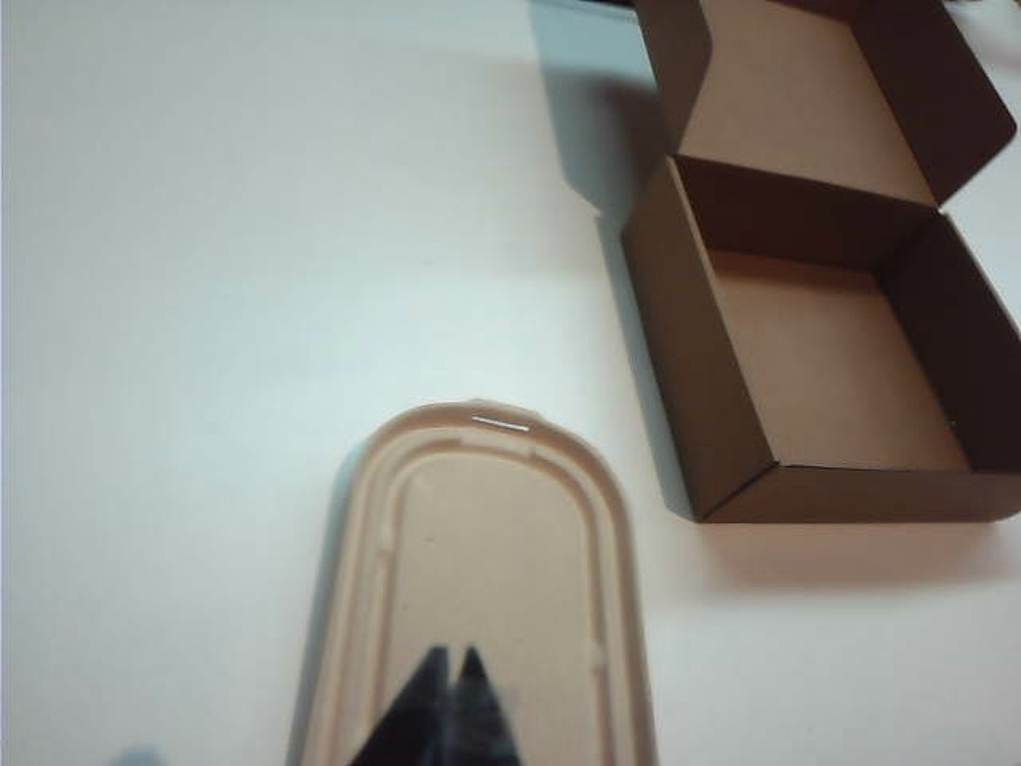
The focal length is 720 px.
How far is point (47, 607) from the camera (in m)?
0.236
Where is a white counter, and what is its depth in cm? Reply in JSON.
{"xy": [208, 240], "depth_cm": 33.4}
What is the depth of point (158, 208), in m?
0.335
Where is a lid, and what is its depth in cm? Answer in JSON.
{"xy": [479, 592], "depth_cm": 28.7}
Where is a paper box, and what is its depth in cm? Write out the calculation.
Location: (820, 342)
Opposite edges: (627, 261), (977, 261)
Size in pixels = 977 - 627 = 350 px
True size ~ 21.8 cm
Distance from the camera = focal length * true size / size in pixels = 720 * 21.8 / 350 = 44.8 cm
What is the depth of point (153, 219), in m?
0.330
